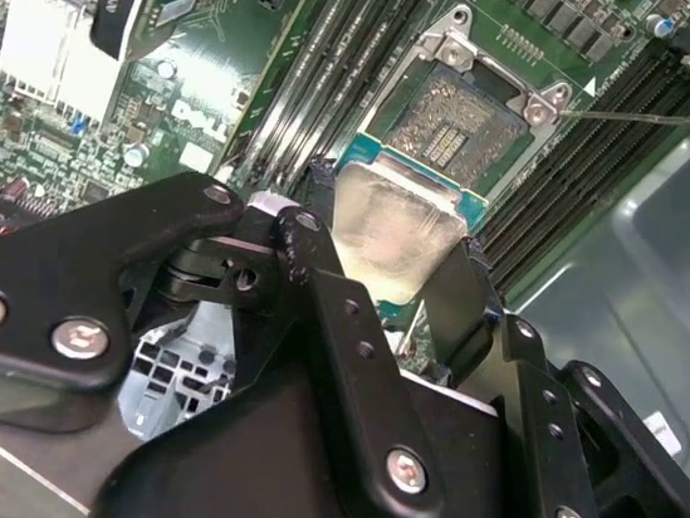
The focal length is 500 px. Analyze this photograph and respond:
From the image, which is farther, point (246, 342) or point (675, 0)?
point (675, 0)

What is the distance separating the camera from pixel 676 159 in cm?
22.5

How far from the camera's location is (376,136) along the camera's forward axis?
224 millimetres

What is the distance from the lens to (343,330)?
0.080m

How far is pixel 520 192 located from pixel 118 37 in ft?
0.592

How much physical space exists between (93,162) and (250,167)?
0.255 ft

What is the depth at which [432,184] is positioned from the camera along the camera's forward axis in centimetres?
14.1

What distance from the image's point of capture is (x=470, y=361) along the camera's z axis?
0.399 ft

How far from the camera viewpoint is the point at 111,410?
6.4 centimetres

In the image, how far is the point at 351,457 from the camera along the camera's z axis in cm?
6.2

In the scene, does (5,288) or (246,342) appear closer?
(5,288)

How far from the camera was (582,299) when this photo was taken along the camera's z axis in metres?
0.238

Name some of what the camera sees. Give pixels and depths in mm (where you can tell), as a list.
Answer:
- thin locking lever (642, 118)
- cpu (391, 228): 147 mm

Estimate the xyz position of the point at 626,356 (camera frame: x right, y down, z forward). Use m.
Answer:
(0.116, 0.040, 0.202)

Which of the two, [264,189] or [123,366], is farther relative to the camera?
[264,189]

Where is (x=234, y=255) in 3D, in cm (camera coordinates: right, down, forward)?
(-2.2, -0.1, 10.2)

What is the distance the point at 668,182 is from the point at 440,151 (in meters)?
0.108

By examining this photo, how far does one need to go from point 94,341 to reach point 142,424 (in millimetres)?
243
